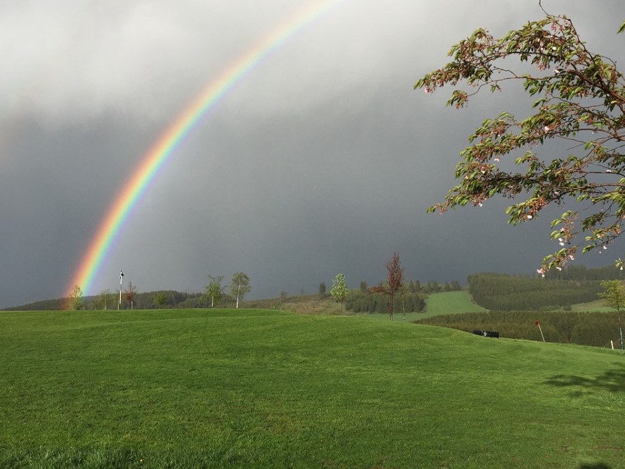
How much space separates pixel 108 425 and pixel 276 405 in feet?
15.8

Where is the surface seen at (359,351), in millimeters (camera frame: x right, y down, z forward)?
(2685, 6697, 25738)

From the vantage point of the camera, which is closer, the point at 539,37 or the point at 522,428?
the point at 539,37

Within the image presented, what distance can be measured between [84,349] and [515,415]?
63.9 ft

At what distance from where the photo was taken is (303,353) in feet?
79.3

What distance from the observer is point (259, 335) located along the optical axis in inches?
1134

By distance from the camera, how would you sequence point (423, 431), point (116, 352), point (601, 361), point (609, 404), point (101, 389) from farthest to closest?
point (601, 361), point (116, 352), point (609, 404), point (101, 389), point (423, 431)

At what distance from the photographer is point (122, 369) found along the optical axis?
17.7m

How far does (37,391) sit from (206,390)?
4971mm

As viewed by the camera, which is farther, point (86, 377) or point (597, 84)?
point (86, 377)

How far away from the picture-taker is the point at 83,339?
25.8 m

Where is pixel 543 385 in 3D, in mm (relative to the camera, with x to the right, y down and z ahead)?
(10037, 6567, 19613)

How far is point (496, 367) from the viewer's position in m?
23.4

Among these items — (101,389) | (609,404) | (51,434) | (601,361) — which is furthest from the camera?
(601,361)

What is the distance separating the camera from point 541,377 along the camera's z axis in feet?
70.3

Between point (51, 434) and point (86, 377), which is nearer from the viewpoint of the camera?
point (51, 434)

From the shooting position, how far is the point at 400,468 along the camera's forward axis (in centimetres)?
904

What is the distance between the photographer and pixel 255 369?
1977 cm

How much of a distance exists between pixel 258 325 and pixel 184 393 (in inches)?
755

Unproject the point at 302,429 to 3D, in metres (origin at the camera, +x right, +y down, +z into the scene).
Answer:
(-0.24, 4.87, 11.24)

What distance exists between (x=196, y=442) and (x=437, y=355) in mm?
18950

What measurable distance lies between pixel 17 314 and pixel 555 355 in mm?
46363

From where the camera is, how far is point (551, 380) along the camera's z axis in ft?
68.2
